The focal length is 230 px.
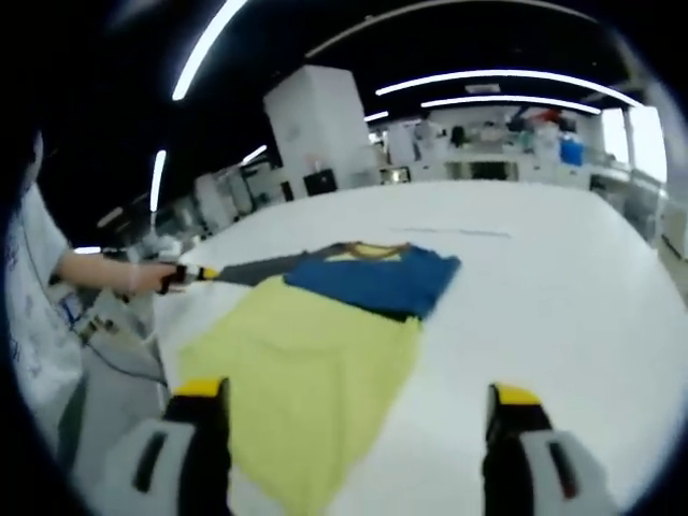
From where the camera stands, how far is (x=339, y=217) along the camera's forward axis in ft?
2.626

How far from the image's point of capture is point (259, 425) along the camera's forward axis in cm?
18.4

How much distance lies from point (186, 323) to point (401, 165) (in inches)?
97.31

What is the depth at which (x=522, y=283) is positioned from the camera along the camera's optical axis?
25.9 centimetres

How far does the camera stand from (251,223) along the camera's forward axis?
1.364m

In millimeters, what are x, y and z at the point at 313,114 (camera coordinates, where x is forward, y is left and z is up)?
(2256, 515, 2049)

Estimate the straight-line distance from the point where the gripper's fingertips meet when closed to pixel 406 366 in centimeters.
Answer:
10.3

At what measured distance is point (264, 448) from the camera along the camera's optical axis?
159mm

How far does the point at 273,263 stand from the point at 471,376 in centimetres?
51.9

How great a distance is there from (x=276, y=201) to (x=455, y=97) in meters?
5.596

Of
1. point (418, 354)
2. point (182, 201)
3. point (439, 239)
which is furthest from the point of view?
point (182, 201)

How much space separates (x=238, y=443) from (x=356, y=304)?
0.789ft

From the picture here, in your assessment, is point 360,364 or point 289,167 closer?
point 360,364

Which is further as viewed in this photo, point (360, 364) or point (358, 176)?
point (358, 176)

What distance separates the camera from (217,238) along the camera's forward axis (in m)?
1.377

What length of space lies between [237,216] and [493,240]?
6001 millimetres

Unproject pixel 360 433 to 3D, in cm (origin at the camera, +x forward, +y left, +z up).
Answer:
(16.2, -0.5, -13.5)

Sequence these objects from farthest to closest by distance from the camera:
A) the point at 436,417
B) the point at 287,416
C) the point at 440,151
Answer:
the point at 440,151 → the point at 287,416 → the point at 436,417

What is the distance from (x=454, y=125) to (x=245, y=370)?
669.0cm

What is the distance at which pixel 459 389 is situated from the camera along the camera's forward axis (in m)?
0.173

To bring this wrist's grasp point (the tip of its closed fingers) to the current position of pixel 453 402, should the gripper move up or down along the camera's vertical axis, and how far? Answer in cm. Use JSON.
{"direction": "down", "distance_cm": 5.6}

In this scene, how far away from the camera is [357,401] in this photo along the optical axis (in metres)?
0.192

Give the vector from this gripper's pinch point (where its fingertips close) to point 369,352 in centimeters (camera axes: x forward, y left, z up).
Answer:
(11.4, -0.5, -2.8)

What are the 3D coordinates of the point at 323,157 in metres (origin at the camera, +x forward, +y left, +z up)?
(2.548, 0.397, 1.521)

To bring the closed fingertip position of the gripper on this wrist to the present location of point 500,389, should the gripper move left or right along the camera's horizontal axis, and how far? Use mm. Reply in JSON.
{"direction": "right", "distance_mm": 58}

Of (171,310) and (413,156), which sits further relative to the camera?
(413,156)

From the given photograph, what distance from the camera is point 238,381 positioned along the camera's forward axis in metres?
0.243
